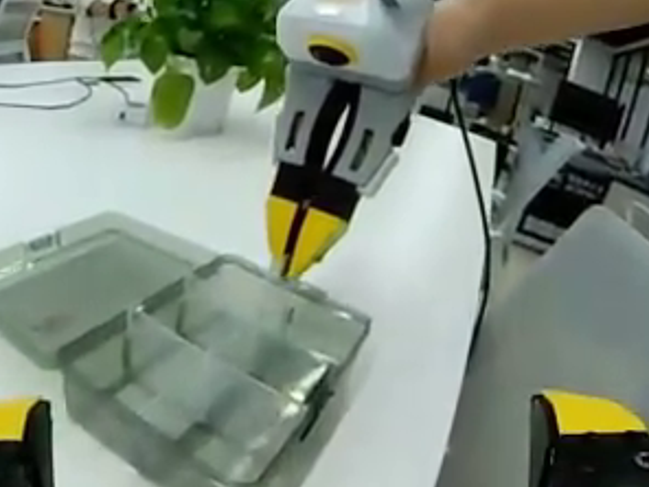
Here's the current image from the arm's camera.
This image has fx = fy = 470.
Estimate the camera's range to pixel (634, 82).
437.7 centimetres

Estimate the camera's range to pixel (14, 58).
212.8 centimetres

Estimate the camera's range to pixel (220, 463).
21.3 centimetres

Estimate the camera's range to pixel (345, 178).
26.1 centimetres

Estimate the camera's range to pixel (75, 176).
46.2 centimetres

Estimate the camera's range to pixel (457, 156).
120.2 centimetres

